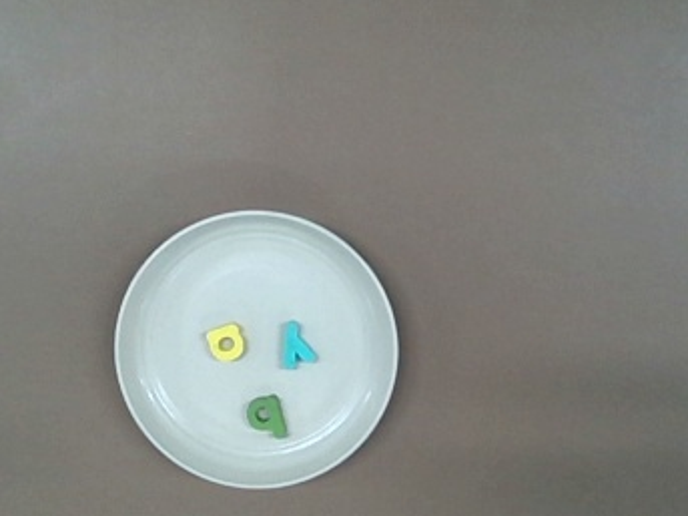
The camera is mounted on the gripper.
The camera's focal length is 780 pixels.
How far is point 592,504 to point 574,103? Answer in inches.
11.5 inches
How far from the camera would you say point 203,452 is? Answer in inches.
22.0 inches
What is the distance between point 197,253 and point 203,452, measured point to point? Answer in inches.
5.7 inches
